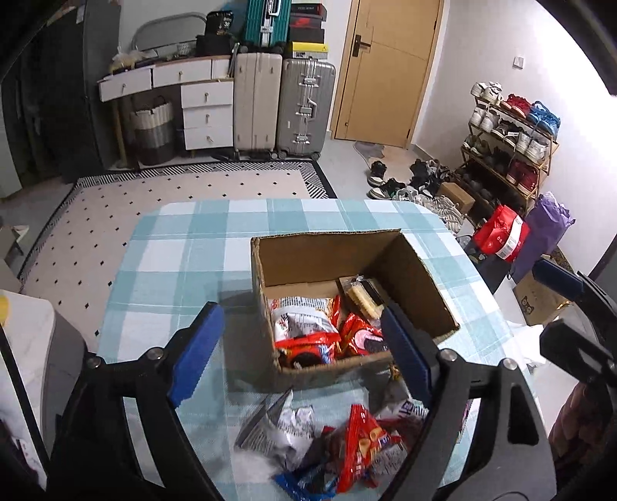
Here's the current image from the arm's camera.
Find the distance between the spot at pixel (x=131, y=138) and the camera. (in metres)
1.504
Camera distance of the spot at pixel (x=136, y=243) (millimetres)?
388
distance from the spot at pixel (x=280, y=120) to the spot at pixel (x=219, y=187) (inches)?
27.4
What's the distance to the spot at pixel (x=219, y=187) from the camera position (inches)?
56.8
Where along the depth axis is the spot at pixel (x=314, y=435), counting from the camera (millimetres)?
215
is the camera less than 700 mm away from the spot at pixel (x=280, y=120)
no
